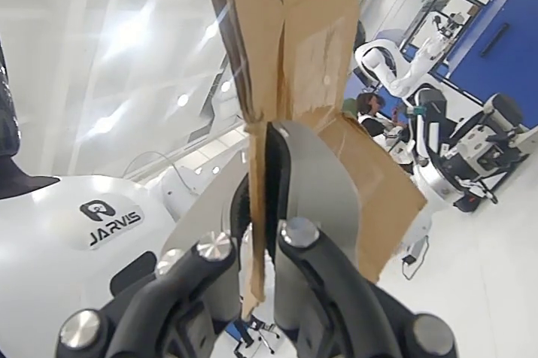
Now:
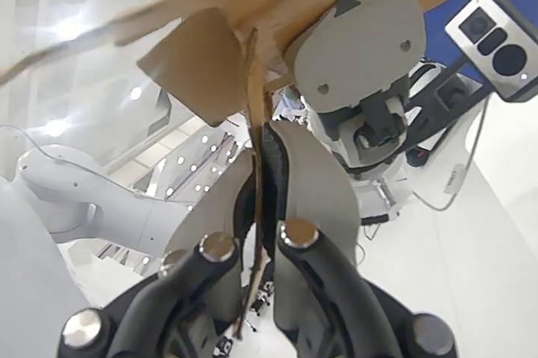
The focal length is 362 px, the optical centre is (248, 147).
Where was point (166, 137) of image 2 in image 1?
[206, 146]
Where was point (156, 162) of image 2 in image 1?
[193, 169]
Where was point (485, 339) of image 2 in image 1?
out of view
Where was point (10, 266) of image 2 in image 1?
hidden
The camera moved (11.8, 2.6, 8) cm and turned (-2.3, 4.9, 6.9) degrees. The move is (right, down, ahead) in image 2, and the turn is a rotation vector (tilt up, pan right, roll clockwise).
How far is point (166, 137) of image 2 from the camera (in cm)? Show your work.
In image 1: (206, 146)
Lens distortion: small
Corrected for the turn = (206, 146) rotated by (2.3, -4.9, -6.9) degrees = (174, 138)
Disparity in x = 174 - 166 = 8 px, too small to triangulate
Depth ~ 669.0 cm
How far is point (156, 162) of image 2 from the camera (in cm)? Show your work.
In image 1: (193, 169)
Lens distortion: small
Corrected for the turn = (193, 169) rotated by (2.3, -4.9, -6.9) degrees = (163, 163)
Disparity in x = 163 - 156 = 7 px, too small to triangulate
Depth ~ 639.0 cm
